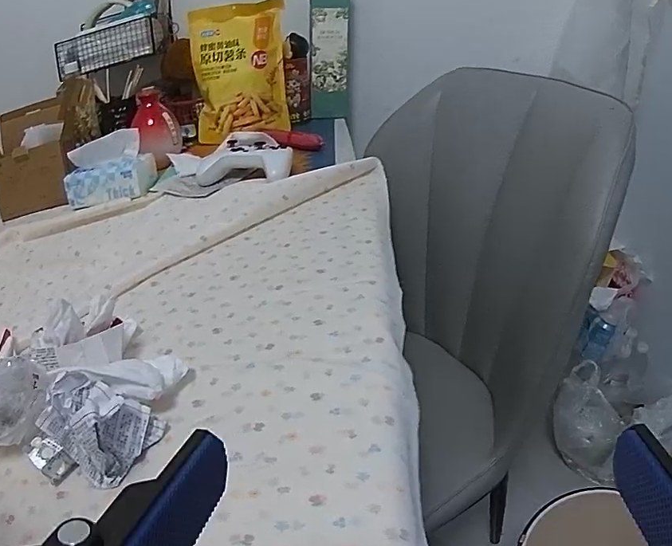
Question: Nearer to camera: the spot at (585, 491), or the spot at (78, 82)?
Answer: The spot at (585, 491).

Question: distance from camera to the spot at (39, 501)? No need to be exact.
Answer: About 267 millimeters.

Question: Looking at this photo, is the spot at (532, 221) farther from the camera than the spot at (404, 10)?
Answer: No.

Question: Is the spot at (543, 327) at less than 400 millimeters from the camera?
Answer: No.

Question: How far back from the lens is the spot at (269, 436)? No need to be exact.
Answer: About 314 millimeters.

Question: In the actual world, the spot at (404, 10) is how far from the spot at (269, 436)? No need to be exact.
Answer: About 1033 millimeters.

